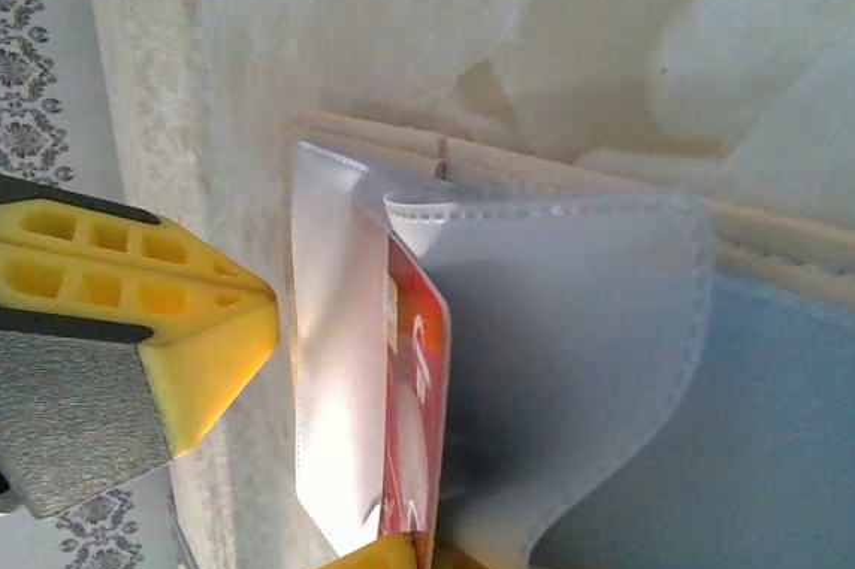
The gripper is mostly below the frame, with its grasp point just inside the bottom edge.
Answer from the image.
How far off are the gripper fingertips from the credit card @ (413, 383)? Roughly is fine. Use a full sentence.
From the fingertips, the distance to the credit card @ (413, 383) comes to 3 centimetres.

